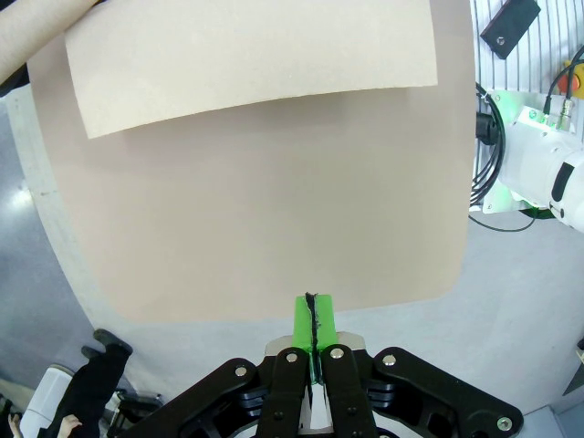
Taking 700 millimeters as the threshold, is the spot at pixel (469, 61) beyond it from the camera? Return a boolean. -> False
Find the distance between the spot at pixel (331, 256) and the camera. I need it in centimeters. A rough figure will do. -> Approx. 46 centimeters
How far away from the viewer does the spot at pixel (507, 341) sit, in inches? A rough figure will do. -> Approx. 68 inches
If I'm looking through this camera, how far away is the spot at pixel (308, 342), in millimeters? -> Approx. 127 millimeters
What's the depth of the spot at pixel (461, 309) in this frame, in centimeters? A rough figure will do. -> Approx. 158 centimeters
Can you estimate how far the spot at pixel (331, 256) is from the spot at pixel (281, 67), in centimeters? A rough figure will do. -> Approx. 28 centimeters
